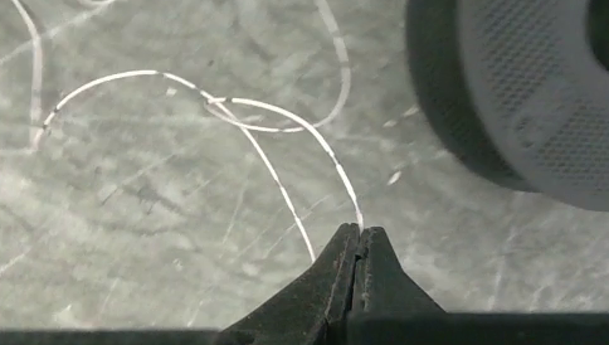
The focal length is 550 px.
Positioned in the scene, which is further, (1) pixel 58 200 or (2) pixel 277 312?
(1) pixel 58 200

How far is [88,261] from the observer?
28.5cm

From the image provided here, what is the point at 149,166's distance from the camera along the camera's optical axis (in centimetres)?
28.5

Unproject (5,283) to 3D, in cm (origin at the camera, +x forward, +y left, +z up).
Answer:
(27.9, 13.9, -5.2)

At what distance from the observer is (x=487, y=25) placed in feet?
0.799

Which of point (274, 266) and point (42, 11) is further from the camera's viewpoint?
point (274, 266)

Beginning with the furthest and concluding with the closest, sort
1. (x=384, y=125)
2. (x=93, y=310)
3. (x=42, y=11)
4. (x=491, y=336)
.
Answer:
(x=384, y=125) → (x=93, y=310) → (x=42, y=11) → (x=491, y=336)

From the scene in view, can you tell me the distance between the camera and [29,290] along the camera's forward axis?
0.923 feet

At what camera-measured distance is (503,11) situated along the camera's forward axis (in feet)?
0.802

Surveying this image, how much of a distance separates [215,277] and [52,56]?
13.3 centimetres

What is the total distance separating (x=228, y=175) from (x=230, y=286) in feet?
0.197

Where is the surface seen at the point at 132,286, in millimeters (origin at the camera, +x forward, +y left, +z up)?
(291, 85, -57)

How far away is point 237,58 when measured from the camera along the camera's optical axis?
0.288m

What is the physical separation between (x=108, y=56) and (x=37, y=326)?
5.32 inches

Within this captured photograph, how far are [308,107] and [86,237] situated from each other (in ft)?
0.420

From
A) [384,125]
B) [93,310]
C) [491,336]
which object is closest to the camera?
[491,336]

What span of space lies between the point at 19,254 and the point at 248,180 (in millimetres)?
111

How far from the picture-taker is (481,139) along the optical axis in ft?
0.872

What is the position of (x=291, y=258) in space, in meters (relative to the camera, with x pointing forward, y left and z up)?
(0.308, 0.006, -0.048)

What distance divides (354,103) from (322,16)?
0.050 metres

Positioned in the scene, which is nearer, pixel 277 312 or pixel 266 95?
pixel 277 312

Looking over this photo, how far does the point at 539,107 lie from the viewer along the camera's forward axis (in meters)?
0.256

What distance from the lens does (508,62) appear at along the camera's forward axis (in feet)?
0.814
